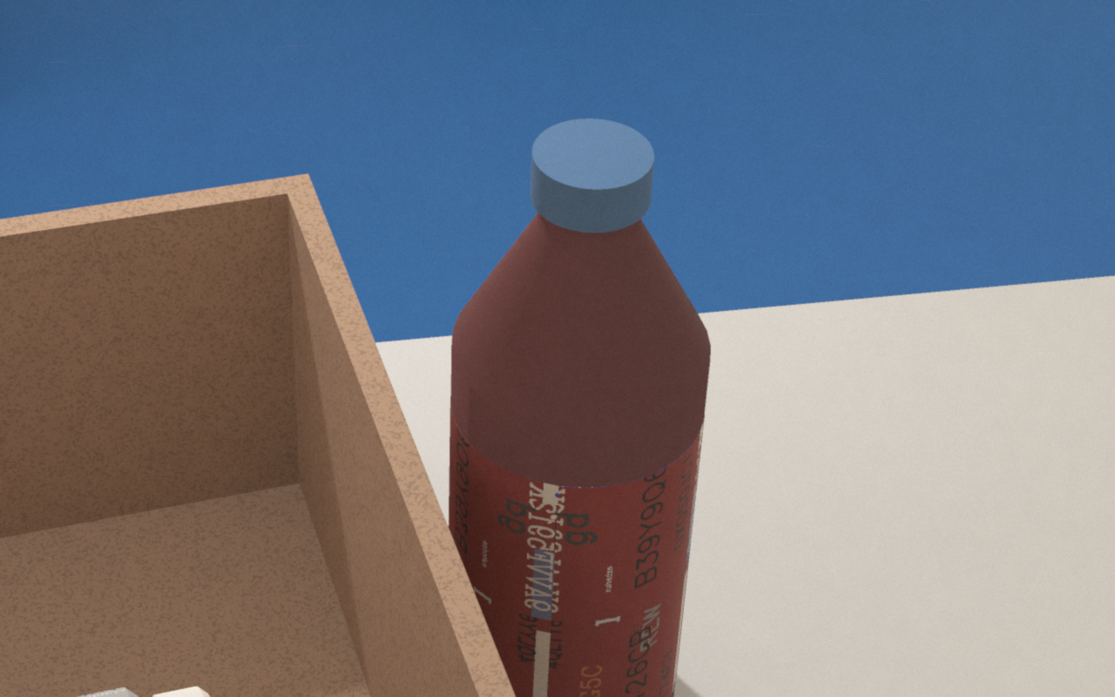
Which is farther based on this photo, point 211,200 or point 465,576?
point 211,200

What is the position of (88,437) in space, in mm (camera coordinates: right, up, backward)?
(-145, -28, -720)

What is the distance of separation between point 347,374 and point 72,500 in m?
0.142

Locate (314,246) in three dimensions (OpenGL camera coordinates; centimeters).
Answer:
(-7.0, 2.9, -66.5)

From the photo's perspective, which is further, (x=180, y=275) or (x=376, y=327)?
(x=376, y=327)

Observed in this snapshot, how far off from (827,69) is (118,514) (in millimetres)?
1478

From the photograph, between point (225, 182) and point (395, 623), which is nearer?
point (395, 623)

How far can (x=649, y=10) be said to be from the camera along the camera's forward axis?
2.201 meters

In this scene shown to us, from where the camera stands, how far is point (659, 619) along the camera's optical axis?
64.2 centimetres

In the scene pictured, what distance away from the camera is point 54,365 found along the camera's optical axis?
27.47 inches

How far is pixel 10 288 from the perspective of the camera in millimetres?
675

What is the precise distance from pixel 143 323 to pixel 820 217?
1312 mm

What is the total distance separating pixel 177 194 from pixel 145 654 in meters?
0.139

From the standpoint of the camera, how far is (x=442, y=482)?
2.515 feet

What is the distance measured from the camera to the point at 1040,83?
2132mm

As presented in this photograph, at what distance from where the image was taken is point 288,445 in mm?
747

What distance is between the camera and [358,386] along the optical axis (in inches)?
24.51
